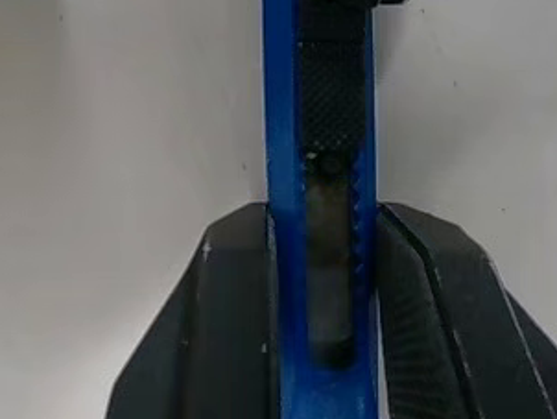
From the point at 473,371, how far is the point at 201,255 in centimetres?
3.0

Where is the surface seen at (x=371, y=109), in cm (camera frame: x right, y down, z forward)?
(1.2, -1.3, 9.5)

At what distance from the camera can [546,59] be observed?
119 millimetres

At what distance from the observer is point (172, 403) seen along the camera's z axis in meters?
0.07

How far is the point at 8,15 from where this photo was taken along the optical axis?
0.12 metres

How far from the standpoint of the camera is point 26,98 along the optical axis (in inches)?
4.49

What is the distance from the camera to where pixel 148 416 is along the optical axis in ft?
0.21

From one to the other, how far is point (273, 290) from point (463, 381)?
21 millimetres

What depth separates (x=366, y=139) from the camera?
0.10m

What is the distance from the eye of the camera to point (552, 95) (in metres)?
0.12

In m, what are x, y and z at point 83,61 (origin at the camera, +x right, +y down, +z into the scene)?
(-0.031, -0.023, 0.114)

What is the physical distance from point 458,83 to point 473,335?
6.0cm

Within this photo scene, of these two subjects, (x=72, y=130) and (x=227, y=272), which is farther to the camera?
(x=72, y=130)

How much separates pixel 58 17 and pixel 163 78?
2.0cm

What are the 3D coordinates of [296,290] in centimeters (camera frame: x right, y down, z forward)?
(0.2, 1.1, 9.7)

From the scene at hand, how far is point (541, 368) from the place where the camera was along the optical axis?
66 mm

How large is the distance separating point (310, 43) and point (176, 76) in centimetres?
2.8

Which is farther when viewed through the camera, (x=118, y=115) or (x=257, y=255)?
(x=118, y=115)

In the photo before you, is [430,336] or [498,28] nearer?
[430,336]

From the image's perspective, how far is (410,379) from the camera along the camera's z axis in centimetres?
7.9
